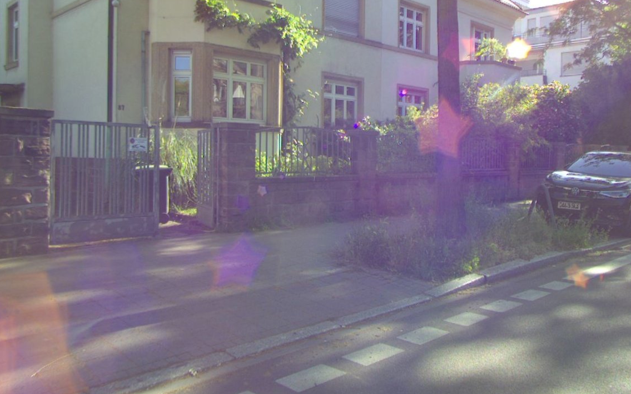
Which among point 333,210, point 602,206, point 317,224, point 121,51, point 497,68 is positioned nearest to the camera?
point 602,206

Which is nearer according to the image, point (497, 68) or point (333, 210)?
point (333, 210)

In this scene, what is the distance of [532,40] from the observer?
42688mm

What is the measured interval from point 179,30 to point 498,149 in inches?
374

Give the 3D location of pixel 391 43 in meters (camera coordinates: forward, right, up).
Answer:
(19.86, 2.76, 5.40)

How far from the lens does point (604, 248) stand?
31.0 ft

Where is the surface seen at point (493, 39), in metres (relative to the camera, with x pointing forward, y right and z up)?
(22.77, 7.41, 6.32)

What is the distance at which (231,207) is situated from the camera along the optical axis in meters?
9.27

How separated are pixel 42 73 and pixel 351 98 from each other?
9.76 m

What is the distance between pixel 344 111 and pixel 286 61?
354cm

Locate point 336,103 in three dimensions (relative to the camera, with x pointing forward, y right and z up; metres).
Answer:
(21.01, 0.78, 3.46)

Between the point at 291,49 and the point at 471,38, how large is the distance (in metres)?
11.7

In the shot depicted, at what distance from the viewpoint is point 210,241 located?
8.21m

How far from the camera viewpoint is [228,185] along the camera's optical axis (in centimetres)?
922

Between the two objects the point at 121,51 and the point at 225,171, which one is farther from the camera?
the point at 121,51

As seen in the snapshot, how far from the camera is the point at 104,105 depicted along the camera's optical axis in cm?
1330

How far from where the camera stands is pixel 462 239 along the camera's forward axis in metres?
7.88

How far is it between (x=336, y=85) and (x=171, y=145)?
304 inches

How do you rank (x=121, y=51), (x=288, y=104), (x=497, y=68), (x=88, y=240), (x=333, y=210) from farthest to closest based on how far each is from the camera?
(x=497, y=68) → (x=288, y=104) → (x=121, y=51) → (x=333, y=210) → (x=88, y=240)

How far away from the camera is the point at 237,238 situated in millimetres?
8390

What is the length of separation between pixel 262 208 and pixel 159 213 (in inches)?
85.8

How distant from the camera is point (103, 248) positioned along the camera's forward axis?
742cm

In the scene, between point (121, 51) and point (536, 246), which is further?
point (121, 51)
